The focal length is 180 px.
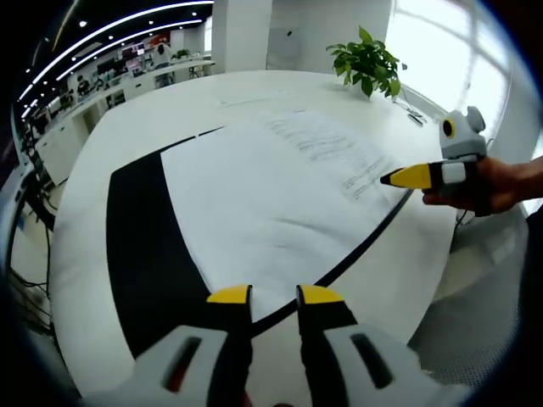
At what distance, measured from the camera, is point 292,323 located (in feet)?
0.42

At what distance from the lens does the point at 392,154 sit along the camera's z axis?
332mm

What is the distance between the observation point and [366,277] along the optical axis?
0.16m

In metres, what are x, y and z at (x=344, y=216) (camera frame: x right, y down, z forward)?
(0.081, 0.015, 0.195)

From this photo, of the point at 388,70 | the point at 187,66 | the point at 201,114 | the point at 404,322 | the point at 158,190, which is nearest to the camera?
the point at 404,322

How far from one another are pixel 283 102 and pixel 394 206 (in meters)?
0.41

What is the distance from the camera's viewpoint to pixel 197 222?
18.1 cm

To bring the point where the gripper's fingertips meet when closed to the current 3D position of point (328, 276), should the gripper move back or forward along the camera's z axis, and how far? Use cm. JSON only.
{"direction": "forward", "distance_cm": 4.2}

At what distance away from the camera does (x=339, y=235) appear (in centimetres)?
17.9

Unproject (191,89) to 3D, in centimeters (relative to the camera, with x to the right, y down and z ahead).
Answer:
(-33.5, -46.3, 56.3)

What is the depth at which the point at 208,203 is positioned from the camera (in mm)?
200

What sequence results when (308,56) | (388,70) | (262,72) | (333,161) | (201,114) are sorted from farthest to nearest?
(308,56), (262,72), (388,70), (201,114), (333,161)

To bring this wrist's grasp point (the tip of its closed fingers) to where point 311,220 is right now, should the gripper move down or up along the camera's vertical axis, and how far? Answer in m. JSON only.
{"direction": "up", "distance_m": 0.040}

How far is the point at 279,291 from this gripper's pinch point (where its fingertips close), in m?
0.03

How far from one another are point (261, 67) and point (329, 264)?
10.656 ft

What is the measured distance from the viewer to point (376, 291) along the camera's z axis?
0.15m

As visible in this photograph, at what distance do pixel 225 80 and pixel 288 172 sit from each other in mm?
701

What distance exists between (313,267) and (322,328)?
94mm

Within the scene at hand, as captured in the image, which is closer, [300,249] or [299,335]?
[299,335]

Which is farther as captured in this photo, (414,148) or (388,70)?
(388,70)

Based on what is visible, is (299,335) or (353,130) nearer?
(299,335)

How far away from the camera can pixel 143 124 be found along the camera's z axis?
35.4cm

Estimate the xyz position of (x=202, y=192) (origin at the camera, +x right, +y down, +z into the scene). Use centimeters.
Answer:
(-8.8, -1.3, 20.9)

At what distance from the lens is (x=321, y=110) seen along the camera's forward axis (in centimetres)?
44.2

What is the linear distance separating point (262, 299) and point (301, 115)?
1.241ft

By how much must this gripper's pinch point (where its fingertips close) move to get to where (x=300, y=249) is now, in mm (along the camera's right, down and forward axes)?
(23, -14, 52)

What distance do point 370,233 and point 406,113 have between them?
107.4 centimetres
